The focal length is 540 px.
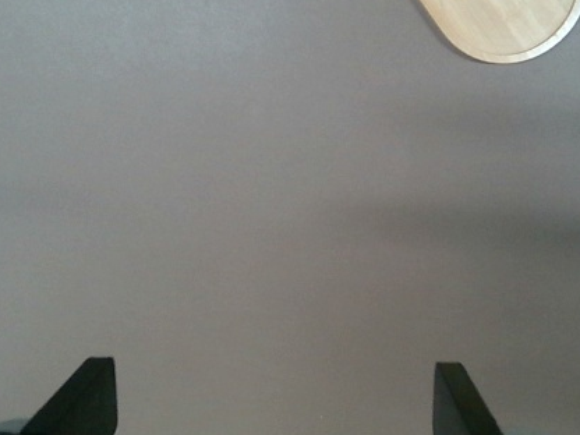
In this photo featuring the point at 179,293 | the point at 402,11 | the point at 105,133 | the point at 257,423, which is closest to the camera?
the point at 402,11

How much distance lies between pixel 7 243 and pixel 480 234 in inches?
18.85

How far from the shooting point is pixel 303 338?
1.878ft

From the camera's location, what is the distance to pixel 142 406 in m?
0.61

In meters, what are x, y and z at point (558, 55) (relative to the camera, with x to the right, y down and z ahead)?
(0.243, -0.147, 0.471)

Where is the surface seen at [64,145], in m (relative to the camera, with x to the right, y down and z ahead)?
(-0.220, -0.071, 0.531)

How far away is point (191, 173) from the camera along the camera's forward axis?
0.53 m

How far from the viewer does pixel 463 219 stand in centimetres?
52.2

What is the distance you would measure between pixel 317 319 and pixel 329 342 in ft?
0.09

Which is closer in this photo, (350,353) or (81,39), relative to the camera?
(81,39)

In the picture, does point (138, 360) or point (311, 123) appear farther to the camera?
point (138, 360)

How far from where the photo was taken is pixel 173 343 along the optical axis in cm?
58.6

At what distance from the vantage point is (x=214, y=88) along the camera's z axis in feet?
1.65

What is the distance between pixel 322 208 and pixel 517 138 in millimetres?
196

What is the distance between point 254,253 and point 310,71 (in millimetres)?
187

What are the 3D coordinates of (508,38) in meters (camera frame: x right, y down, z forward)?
(0.193, -0.159, 0.462)

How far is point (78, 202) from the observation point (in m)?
0.55

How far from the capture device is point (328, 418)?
1.964 ft

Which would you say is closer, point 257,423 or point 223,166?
point 223,166

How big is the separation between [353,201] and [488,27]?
20.0 cm

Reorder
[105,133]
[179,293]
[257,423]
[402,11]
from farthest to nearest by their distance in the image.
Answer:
[257,423], [179,293], [105,133], [402,11]

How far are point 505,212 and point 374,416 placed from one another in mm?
260

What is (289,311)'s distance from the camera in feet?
1.85
